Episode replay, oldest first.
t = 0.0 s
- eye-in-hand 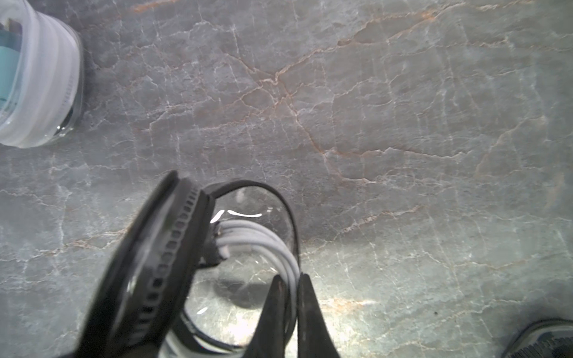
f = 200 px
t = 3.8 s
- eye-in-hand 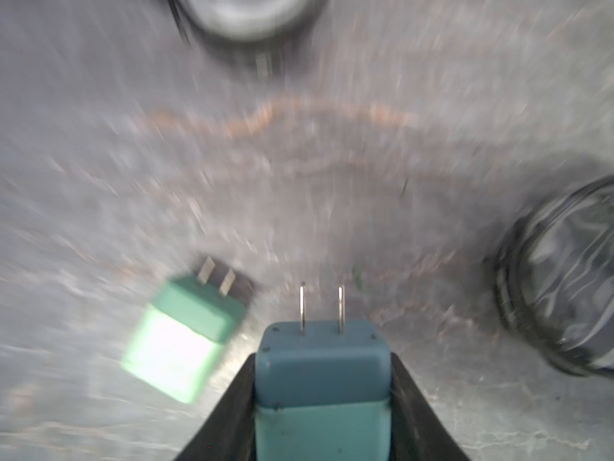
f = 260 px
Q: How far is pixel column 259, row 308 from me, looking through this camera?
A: 0.157 m.
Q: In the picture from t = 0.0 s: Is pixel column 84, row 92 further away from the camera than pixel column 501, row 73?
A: Yes.
